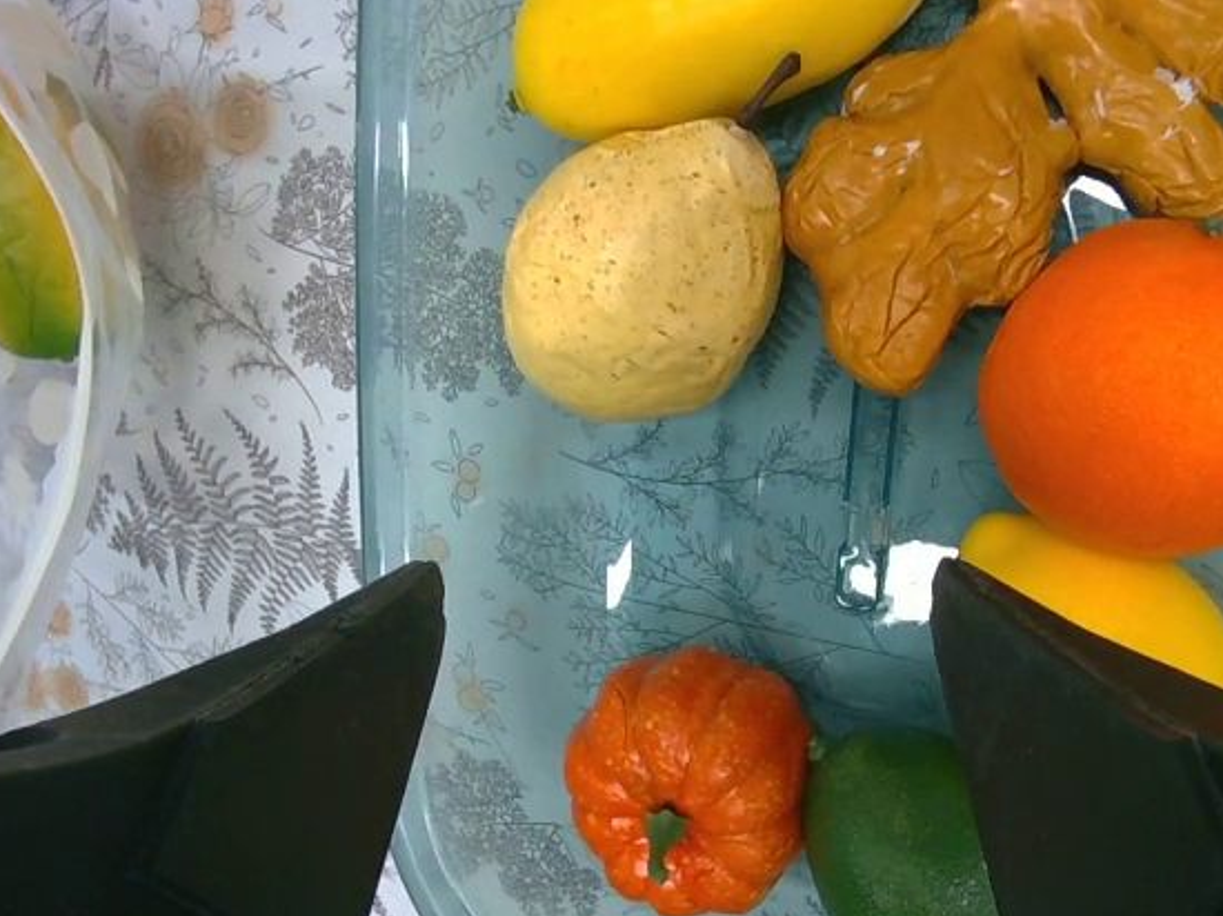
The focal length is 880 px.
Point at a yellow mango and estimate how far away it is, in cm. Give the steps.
Pixel: (706, 12)
Endpoints: (514, 34), (892, 34)
Size in the image = 892 − 514 = 378 px
True size ≈ 9.6 cm
Distance = focal length × true size / size in the image = 880 × 9.6 / 378 = 22.3 cm
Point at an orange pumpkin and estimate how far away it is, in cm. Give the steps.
Pixel: (690, 777)
Endpoints: (566, 770), (802, 795)
Size in the image = √((802 − 566)² + (795 − 770)²) = 237 px
True size ≈ 7.1 cm
Distance = focal length × true size / size in the image = 880 × 7.1 / 237 = 26.4 cm
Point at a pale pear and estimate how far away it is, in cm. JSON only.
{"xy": [643, 265], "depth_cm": 20.6}
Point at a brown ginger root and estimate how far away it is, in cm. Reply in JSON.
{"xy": [995, 150], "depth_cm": 20.4}
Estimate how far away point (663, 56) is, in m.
0.21
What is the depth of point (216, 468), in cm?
37.3
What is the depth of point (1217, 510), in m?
0.17
